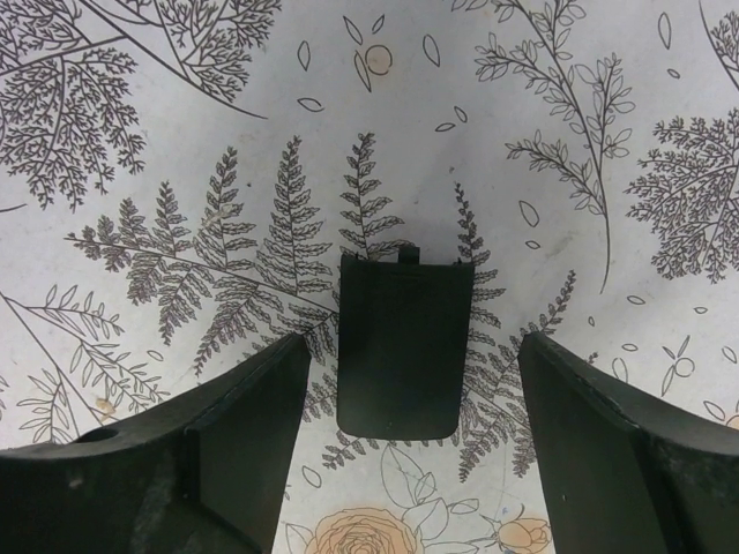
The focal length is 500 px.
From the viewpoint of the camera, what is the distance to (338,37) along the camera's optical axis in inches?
5.15

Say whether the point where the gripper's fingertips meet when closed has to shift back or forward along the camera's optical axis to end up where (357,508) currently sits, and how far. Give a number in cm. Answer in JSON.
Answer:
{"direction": "forward", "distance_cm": 1.9}

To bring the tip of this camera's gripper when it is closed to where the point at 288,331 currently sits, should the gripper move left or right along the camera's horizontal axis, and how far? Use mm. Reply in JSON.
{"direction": "left", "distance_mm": 37}

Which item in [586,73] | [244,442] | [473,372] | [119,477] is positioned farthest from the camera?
[473,372]

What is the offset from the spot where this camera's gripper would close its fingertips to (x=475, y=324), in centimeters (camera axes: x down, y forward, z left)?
(-0.5, 0.1, -1.9)

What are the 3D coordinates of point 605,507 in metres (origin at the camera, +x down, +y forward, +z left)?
(0.038, 0.078, -0.039)

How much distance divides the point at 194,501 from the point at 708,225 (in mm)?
148

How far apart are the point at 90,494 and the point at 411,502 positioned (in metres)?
0.13

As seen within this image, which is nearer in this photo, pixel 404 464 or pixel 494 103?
pixel 494 103

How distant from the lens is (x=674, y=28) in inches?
4.93

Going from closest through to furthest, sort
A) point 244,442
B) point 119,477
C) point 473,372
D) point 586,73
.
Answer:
point 119,477 → point 244,442 → point 586,73 → point 473,372

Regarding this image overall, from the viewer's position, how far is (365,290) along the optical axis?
142 mm

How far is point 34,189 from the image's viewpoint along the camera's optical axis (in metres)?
0.14

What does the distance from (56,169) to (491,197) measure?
120 mm

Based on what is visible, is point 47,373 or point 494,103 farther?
point 47,373

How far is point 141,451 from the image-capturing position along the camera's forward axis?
66 millimetres

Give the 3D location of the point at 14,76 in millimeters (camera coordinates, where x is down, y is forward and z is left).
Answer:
(-52, 138, 91)

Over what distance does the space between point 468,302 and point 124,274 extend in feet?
0.33

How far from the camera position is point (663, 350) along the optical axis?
148 mm

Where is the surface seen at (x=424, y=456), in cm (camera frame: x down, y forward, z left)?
(5.9, 16.1, -1.8)

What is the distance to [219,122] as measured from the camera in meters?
0.14

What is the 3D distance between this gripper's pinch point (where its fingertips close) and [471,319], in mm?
19

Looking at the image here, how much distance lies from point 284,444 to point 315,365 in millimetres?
33

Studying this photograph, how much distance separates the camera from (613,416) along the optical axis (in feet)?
0.26

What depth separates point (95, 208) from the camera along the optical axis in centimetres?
14.6

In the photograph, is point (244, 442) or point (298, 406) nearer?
point (244, 442)

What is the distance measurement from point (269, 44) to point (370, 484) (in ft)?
0.45
